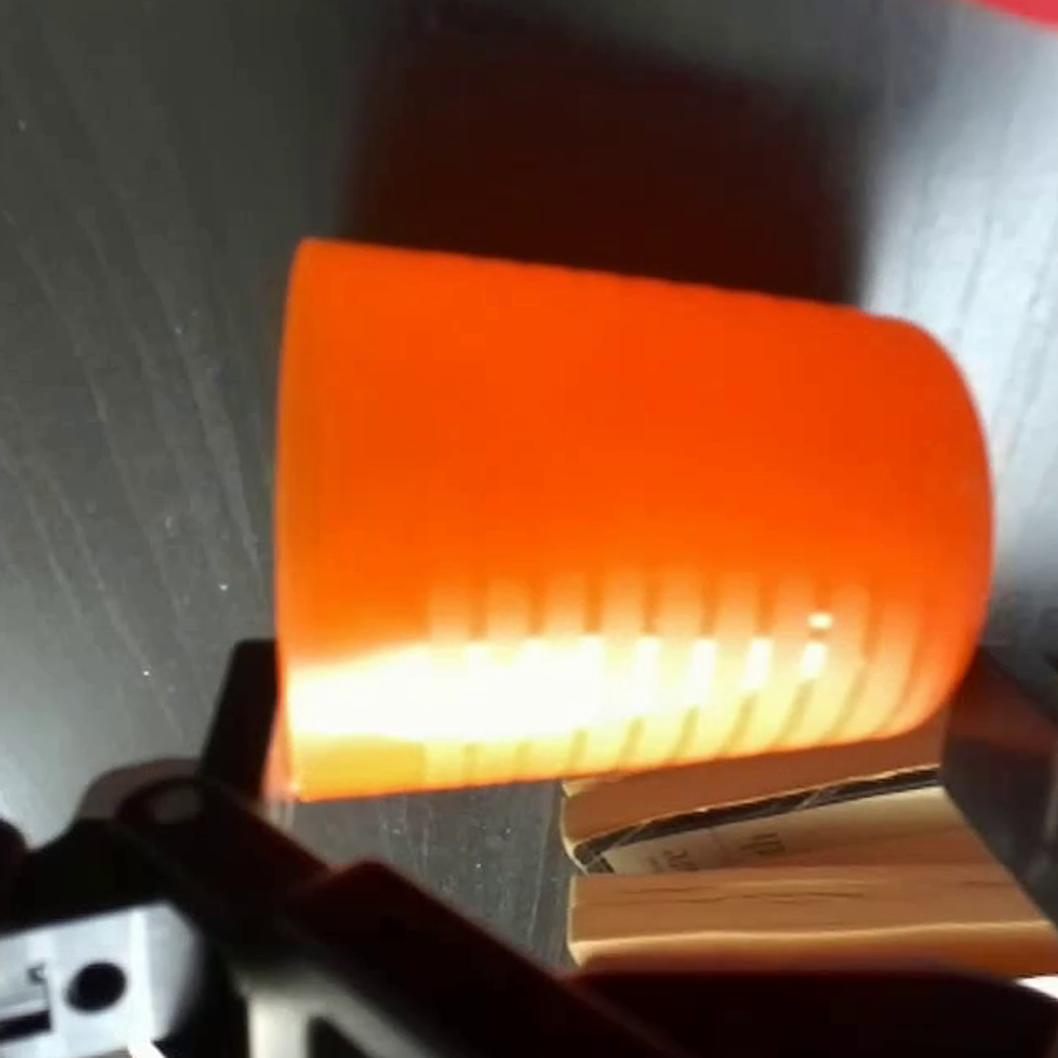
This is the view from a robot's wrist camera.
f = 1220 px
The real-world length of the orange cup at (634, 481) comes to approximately 8.4 centimeters.
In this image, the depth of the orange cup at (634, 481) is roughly 13.3 centimeters.
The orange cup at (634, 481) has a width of 6.0 centimeters.
